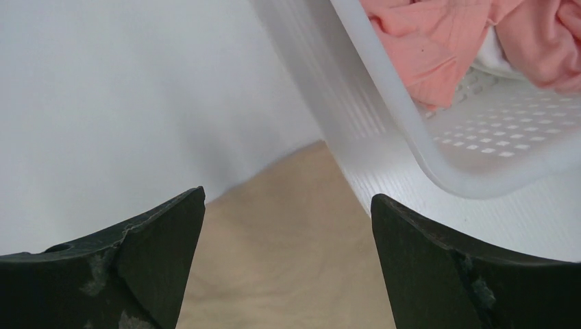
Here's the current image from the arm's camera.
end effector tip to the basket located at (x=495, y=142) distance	6 inches
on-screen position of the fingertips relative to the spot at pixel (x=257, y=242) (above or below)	above
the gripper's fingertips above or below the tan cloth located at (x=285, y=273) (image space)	above
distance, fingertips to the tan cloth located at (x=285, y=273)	6 inches
